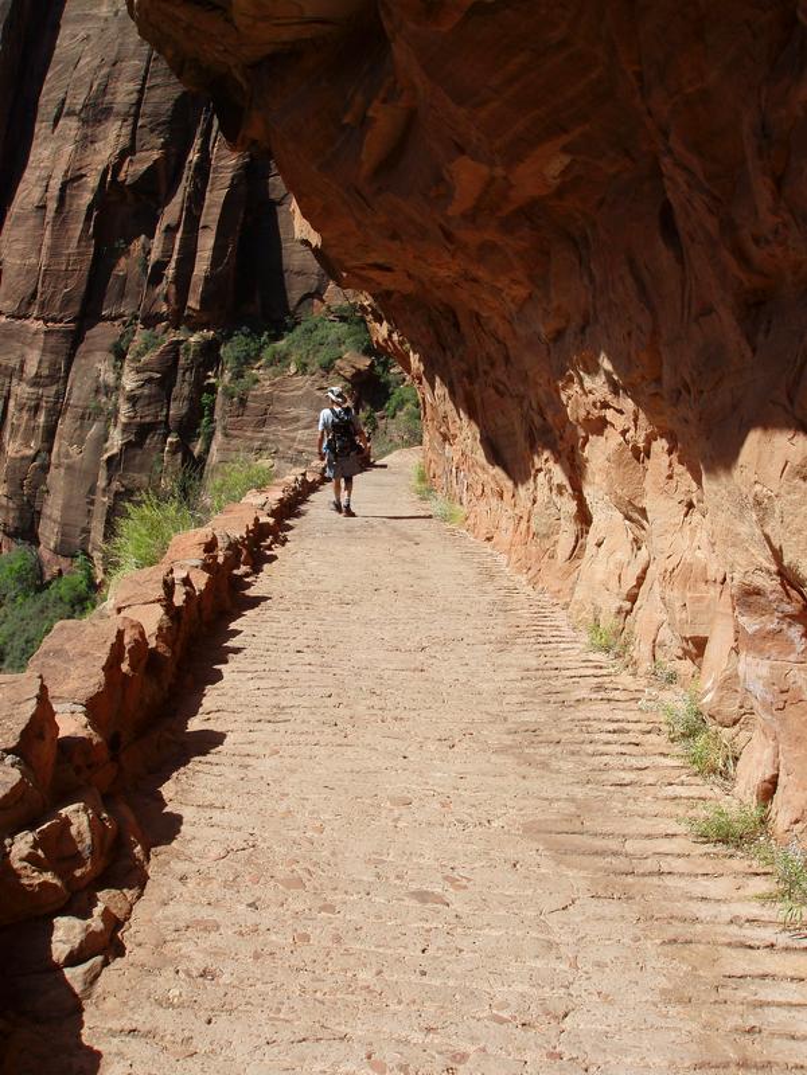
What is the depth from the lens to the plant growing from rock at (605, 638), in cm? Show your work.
Opposite edges: (588, 640), (626, 640)
Actual size across the line of sight ≈ 24.8 cm
Apparent size = 626 - 588 = 38 px
Focal length ≈ 840 px
Depth = focal length * actual size / apparent size = 840 * 24.8 / 38 = 548.2 cm
